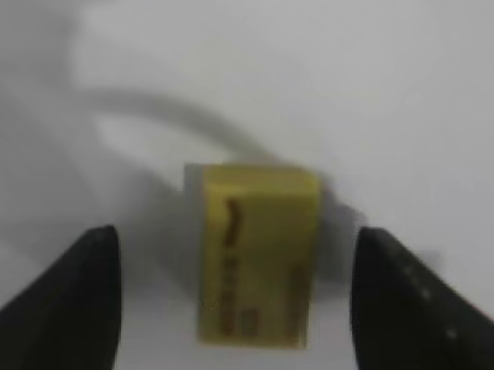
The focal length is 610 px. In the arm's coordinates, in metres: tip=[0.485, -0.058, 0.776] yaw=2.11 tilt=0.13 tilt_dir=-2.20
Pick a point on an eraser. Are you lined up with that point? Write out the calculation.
Eraser: pixel (256, 250)
Going straight down, the gripper lands at: (236, 288)
Gap right in the image ≈ 0.004 m
Gap up in the image ≈ 0.012 m
Image right, in the arm's axes = (cos(yaw), sin(yaw)) = (cos(2.11), sin(2.11)) = (-0.513, 0.858)
Image up, in the arm's axes = (-sin(yaw), cos(yaw)) = (-0.858, -0.513)
Move = gap right × image right + gap up × image up = 0.004 × (-0.513, 0.858) + 0.012 × (-0.858, -0.513) = (-0.012, -0.003) m
New position = tip + move = (0.485, -0.058) + (-0.012, -0.003) = (0.473, -0.061) m
Distance to move = √((-0.012)² + (-0.003)²) = 0.012 m
Lined up (within 0.02 m)? 0.012 < 0.02, so yes
